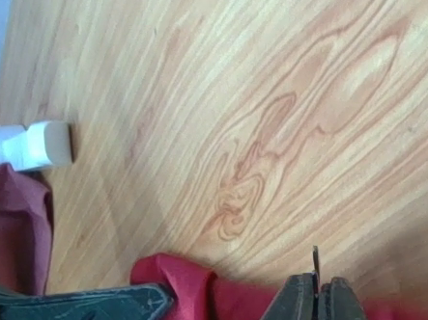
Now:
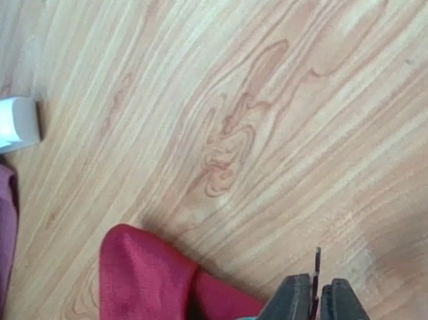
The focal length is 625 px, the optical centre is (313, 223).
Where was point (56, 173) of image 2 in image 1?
[86, 195]
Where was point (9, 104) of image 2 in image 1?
[42, 128]
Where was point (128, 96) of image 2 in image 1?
[150, 130]
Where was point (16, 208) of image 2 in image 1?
[51, 225]
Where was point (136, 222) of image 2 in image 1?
[156, 254]
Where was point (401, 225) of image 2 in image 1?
[401, 295]
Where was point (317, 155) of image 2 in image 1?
[322, 213]
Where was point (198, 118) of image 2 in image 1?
[213, 159]
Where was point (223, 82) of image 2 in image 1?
[236, 127]
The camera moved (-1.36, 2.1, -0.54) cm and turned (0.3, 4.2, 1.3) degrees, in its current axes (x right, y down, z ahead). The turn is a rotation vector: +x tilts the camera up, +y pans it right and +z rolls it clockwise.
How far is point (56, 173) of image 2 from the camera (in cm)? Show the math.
Same point in image 1: (86, 195)
Lens distortion: small
With the camera's turn undone = (86, 195) rotated by (-0.3, -4.2, -1.3) degrees = (32, 203)
Disparity in y = 203 - 173 = 30 px
Pixels from centre = 203 - 223 = -20 px
Depth = (focal length * move down - pixels from centre * move ahead) / disparity = (625 * 2.1 - (-20) * (-0.54)) / 30 = (1312.5 - 10.8) / 30 = 1301.7 / 30 = 43.4 cm
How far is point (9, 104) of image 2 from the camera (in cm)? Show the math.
Same point in image 1: (42, 128)
Lens distortion: small
With the camera's turn undone = (42, 128) rotated by (-0.3, -4.2, -1.3) degrees = (-16, 135)
Disparity in y = 135 - 104 = 31 px
Pixels from centre = 135 - 223 = -88 px
Depth = (focal length * move down - pixels from centre * move ahead) / disparity = (625 * 2.1 - (-88) * (-0.54)) / 31 = (1312.5 - 47.52) / 31 = 1264.98 / 31 = 40.8 cm
